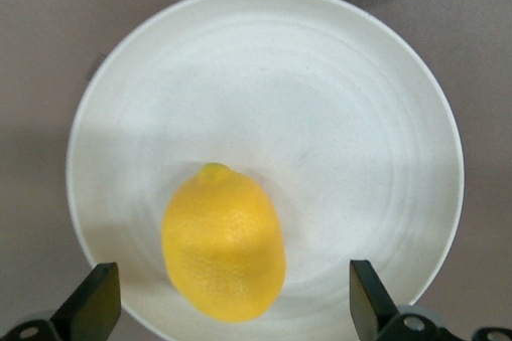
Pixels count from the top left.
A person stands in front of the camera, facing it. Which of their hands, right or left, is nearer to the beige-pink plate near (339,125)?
left
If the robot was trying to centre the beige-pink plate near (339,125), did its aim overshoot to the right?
no
